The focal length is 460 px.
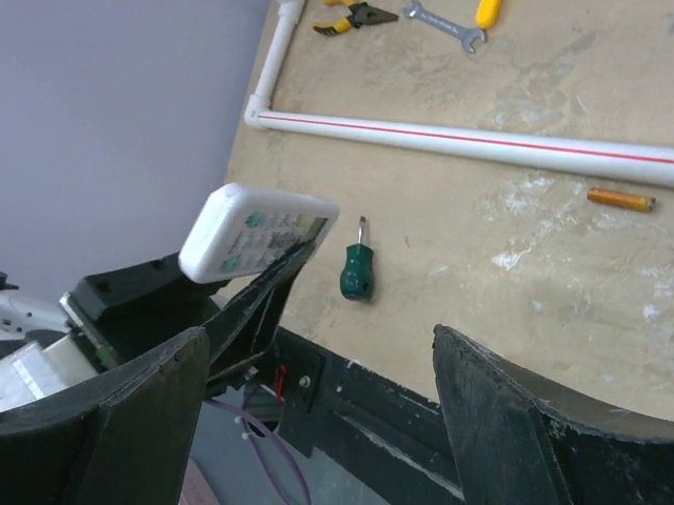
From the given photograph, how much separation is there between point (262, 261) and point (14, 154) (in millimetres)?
575

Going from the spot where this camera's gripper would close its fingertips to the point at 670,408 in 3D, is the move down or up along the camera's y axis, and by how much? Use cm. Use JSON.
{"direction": "down", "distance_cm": 7.3}

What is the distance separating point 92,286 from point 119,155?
56.3 centimetres

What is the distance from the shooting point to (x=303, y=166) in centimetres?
63.1

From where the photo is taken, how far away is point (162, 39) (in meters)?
0.72

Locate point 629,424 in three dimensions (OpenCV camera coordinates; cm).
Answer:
(4.5, 2.7, 7.1)

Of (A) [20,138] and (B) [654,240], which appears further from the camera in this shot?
(A) [20,138]

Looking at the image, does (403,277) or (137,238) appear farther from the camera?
(137,238)

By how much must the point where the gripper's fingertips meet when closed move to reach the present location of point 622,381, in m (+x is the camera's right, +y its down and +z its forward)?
(0.204, 0.061, 0.170)

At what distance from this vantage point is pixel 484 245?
41.3 cm

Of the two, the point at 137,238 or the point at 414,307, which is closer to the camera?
the point at 414,307

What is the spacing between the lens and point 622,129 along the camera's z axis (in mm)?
349

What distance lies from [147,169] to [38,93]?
0.18 metres

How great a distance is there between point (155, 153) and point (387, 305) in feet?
1.60

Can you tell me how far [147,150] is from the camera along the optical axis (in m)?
0.73

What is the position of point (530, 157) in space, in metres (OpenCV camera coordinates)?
(0.157, -0.077, 0.375)

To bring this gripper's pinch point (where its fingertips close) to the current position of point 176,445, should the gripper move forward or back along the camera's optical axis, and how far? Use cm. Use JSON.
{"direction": "back", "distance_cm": 3.3}

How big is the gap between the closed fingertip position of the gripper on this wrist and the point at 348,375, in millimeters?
372

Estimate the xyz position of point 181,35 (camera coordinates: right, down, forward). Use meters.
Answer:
(-0.254, -0.355, 0.740)

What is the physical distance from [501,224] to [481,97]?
13.1 centimetres

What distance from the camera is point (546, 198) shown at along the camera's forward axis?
381mm

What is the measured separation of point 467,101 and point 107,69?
538mm

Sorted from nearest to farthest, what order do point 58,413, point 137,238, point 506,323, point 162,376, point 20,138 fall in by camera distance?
point 58,413, point 162,376, point 506,323, point 20,138, point 137,238

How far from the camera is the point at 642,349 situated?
12.31 inches

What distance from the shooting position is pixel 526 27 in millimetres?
425

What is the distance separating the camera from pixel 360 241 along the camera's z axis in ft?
1.67

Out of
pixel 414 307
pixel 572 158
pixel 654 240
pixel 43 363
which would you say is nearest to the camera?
pixel 43 363
